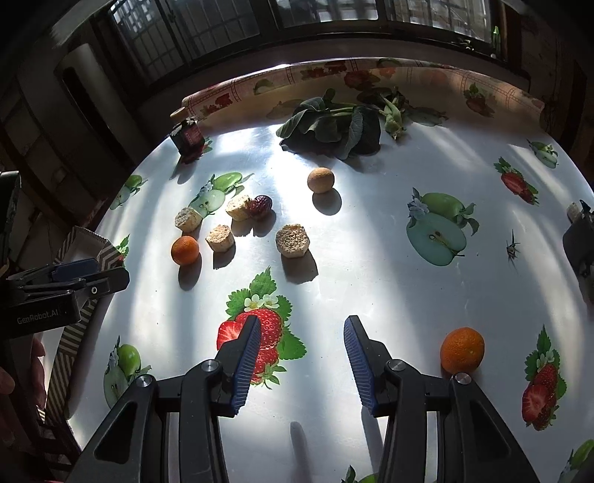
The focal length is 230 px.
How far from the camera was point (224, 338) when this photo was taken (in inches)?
6.98

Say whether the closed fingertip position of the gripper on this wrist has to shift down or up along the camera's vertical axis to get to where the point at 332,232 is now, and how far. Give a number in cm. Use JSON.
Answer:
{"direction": "up", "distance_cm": 6.5}

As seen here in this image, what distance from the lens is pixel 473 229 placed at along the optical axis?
174 millimetres

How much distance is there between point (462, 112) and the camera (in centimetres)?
28.4

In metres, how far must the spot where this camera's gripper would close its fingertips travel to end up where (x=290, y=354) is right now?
0.04

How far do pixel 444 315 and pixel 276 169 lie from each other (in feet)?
0.81

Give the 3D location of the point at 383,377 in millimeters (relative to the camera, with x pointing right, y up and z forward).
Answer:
(31, -41, 73)

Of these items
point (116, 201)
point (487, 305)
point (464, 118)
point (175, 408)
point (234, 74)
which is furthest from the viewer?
point (234, 74)

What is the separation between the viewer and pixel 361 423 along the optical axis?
0.12 meters

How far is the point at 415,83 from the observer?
0.31m

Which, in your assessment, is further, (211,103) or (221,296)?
(211,103)

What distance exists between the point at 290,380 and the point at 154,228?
27.4cm

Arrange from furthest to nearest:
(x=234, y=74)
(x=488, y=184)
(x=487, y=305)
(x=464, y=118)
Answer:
1. (x=234, y=74)
2. (x=464, y=118)
3. (x=488, y=184)
4. (x=487, y=305)

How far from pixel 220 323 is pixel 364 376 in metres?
0.14

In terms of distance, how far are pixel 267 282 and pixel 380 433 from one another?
0.491 ft

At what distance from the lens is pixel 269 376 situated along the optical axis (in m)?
0.15

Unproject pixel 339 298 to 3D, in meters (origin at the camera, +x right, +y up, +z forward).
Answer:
(0.031, -0.027, 0.173)

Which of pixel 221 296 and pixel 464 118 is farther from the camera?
pixel 464 118

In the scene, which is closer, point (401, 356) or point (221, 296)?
point (401, 356)

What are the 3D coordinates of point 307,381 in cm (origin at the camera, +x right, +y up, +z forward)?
(0.6, -8.3, 14.8)

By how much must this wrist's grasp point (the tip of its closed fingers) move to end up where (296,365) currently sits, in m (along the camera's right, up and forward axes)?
(-0.003, -0.037, 0.026)

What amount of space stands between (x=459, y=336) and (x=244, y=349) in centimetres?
13.0

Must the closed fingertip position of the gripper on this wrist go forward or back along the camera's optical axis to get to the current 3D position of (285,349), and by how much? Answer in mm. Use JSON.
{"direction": "forward", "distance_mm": 34}

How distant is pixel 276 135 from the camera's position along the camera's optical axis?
1.070 ft

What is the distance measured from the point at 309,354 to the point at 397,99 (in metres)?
0.39

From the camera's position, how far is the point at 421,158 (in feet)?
0.77

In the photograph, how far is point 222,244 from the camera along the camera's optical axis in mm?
214
